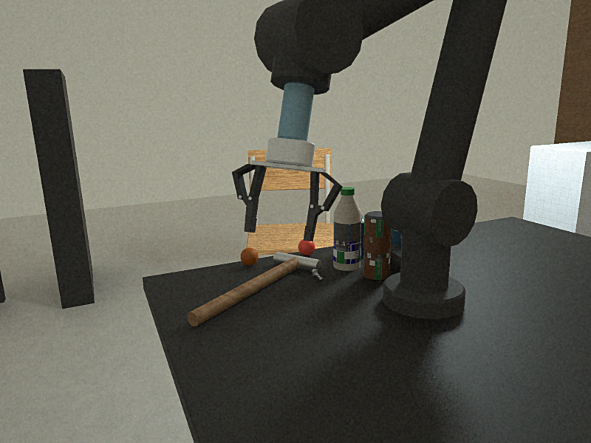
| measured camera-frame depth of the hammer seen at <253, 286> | 86.0 cm |
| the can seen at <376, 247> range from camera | 89.8 cm |
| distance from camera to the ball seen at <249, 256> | 100.3 cm |
